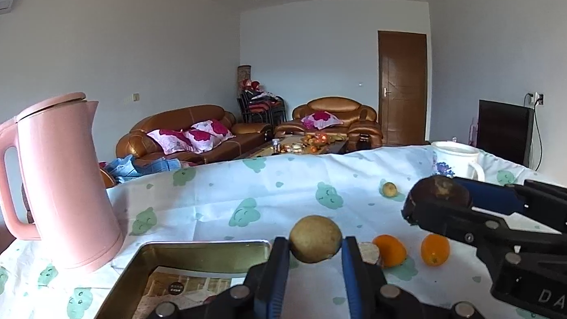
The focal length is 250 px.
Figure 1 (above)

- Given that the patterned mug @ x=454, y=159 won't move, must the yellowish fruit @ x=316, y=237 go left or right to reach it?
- right
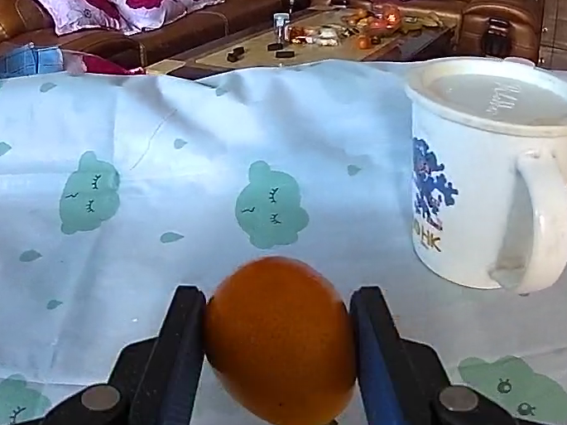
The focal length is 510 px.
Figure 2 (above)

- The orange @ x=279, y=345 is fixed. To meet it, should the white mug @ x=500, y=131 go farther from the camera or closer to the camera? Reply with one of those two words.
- closer
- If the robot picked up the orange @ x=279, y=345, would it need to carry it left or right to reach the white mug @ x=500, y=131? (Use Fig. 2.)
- right
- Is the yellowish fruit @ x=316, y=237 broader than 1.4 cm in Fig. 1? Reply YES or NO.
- YES
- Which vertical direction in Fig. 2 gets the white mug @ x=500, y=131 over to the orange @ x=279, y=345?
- down
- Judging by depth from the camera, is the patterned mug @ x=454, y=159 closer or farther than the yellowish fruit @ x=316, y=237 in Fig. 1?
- farther
